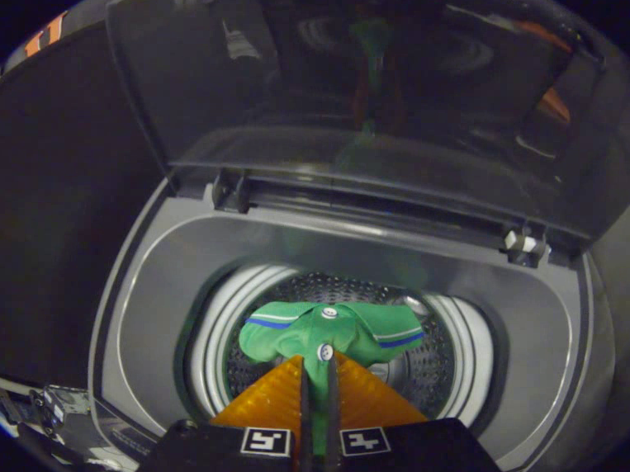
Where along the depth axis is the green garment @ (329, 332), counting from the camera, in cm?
Roughly 14.0cm from the viewpoint.

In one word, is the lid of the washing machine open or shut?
Open

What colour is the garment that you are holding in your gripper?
The garment in my gripper is green.

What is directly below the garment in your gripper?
It is above the perforated metal drum of a top-loading washing machine.

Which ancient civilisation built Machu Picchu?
The Inca

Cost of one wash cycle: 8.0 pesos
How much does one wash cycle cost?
One wash cycle costs 8.0 pesos.

